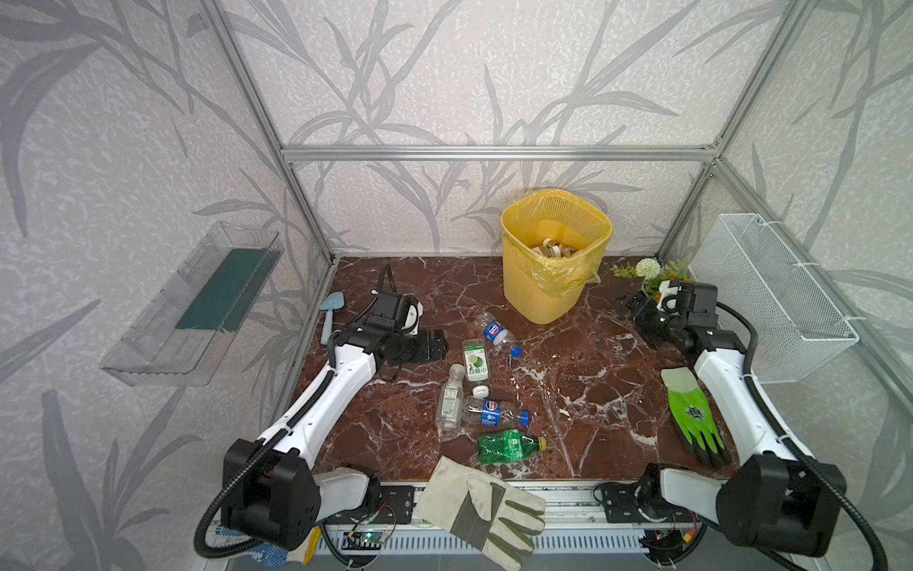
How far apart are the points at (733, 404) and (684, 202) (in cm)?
81.3
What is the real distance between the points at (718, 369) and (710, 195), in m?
0.730
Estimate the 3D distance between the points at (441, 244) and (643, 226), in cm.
70.3
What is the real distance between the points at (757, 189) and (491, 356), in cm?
79.7
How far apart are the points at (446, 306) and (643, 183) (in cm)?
71.7
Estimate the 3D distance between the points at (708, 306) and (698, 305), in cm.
1.8
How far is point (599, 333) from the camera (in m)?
1.042
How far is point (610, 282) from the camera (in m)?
1.167
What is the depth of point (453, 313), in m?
1.088
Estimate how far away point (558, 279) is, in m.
0.816
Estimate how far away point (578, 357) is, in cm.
99.0
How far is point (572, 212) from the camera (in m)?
1.006
